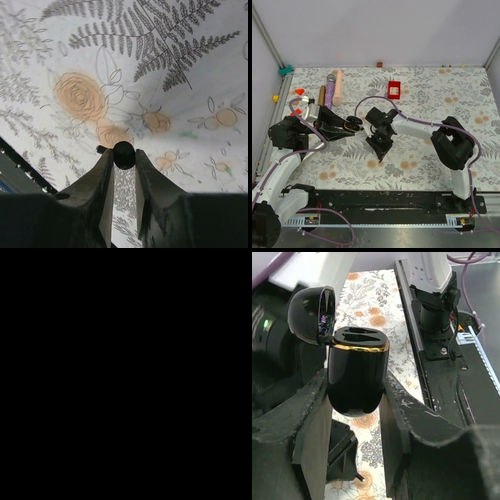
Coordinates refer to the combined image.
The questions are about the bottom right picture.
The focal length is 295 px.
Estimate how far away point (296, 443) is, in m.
0.067
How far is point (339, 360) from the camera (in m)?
0.102
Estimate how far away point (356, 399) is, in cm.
10.5
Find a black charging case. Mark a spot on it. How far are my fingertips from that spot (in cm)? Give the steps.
Where the fingertips would meet: at (355, 376), depth ≈ 14.9 cm
Black charging case: at (357, 370), depth ≈ 10.2 cm
Ahead = object depth - fingertip depth = 10.2 - 14.9 = -4.7 cm
Right of the fingertips ≈ 0.1 cm
Down from the fingertips ≈ -0.8 cm
Total distance = √(ahead² + right² + down²) = √((-4.7)² + 0.1² + (-0.8)²) = 4.8 cm
